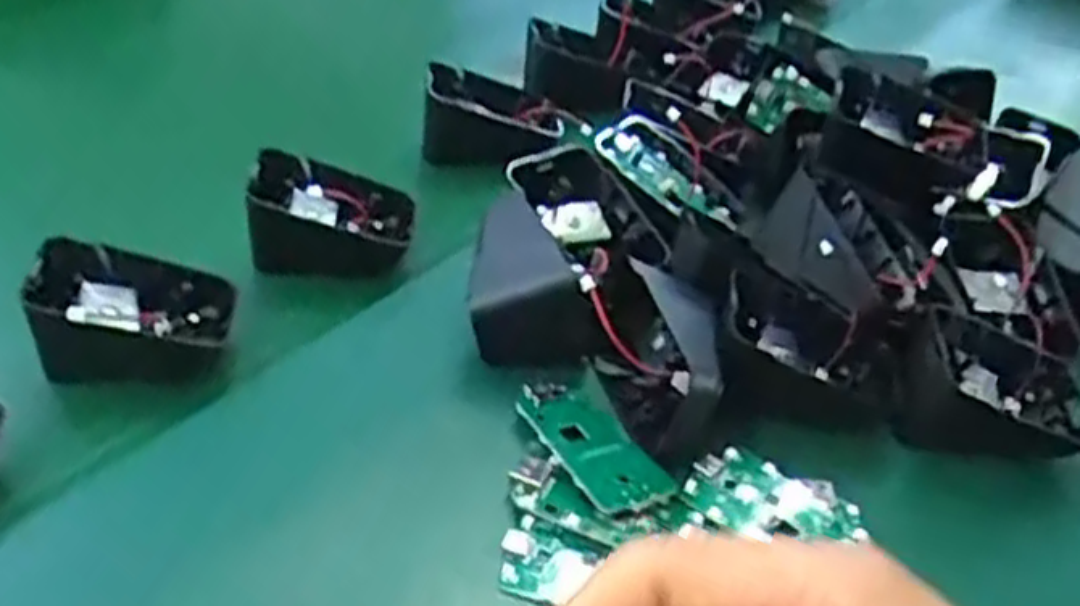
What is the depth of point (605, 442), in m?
0.36
